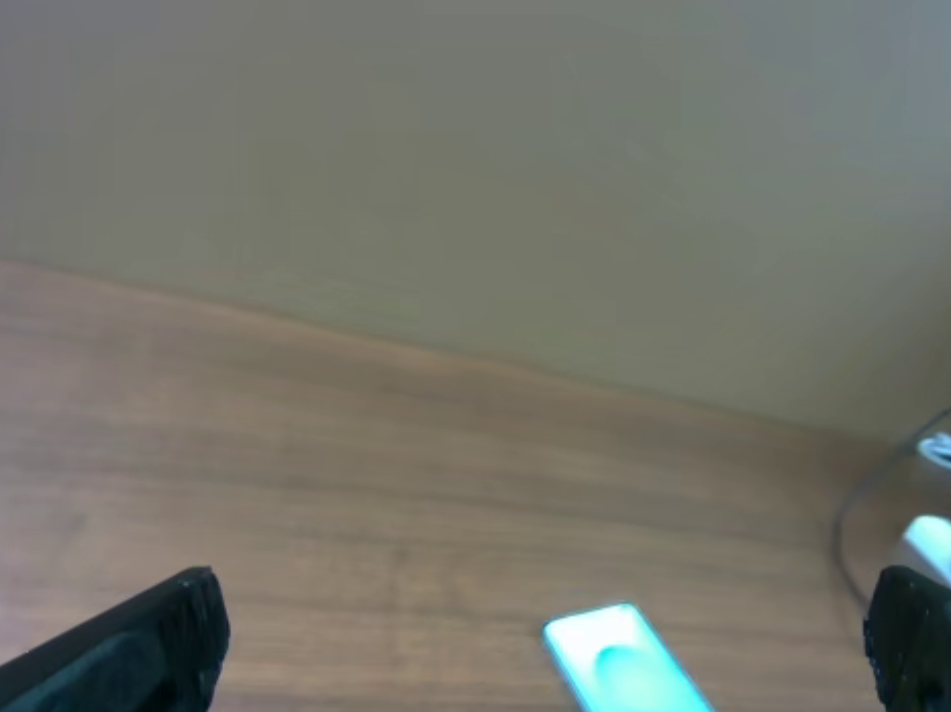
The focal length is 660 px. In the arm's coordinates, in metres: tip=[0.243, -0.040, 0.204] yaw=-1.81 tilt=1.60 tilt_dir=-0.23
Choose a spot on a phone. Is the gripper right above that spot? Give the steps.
Phone: at (635, 690)
Spot straight below the gripper: below the image
Error right in the image: about 0.125 m
Error up in the image: about 0.182 m
Image right, in the arm's axes = (cos(yaw), sin(yaw)) = (cos(-1.81), sin(-1.81)) = (-0.237, -0.972)
Image up, in the arm's axes = (-sin(yaw), cos(yaw)) = (0.972, -0.237)
Move = error right * image right + error up * image up = 0.125 * (-0.237, -0.972) + 0.182 * (0.972, -0.237) = (0.147, -0.165) m
New position = tip + move = (0.243, -0.040) + (0.147, -0.165) = (0.390, -0.205) m
Distance to move = sqrt(0.147^2 + (-0.165)^2) = 0.221 m
Lined up (within 0.02 m)? 0.221 >= 0.02, so no
